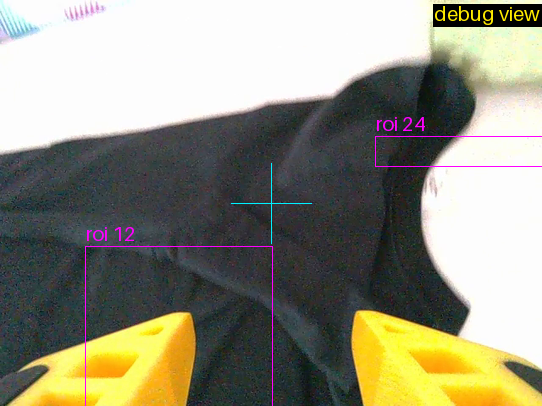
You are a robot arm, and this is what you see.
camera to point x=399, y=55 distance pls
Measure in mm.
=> Somewhere near 285 mm.
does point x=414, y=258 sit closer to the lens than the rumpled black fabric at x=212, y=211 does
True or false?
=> True.
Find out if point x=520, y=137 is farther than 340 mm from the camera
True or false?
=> False.
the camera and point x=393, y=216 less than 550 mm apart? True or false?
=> True.
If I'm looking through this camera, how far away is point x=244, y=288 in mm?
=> 251 mm or so.
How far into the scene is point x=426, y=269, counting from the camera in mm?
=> Roughly 219 mm.
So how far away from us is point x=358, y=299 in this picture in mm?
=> The camera is 221 mm from point x=358, y=299.
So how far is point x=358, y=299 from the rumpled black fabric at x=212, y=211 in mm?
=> I'd say 144 mm.
